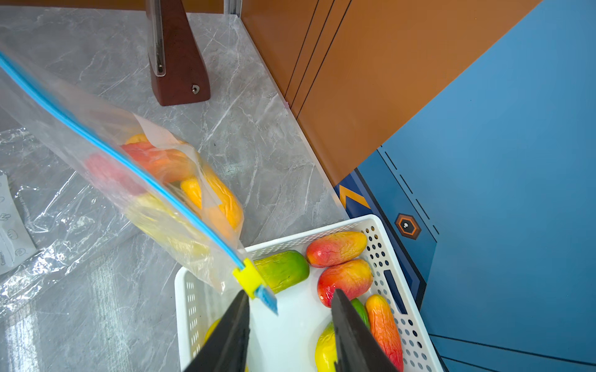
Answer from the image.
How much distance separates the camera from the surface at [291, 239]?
32.8 cm.
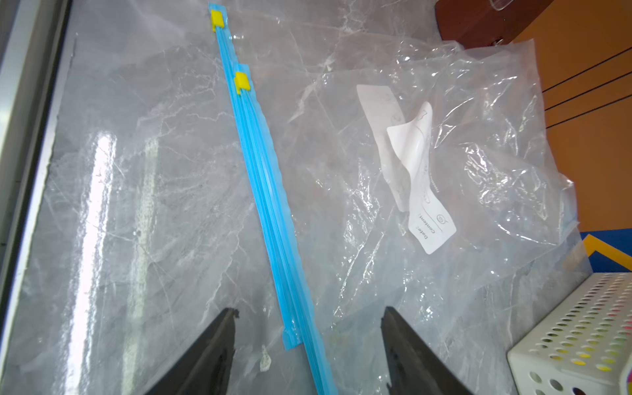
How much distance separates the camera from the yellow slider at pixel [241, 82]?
17.8 cm.
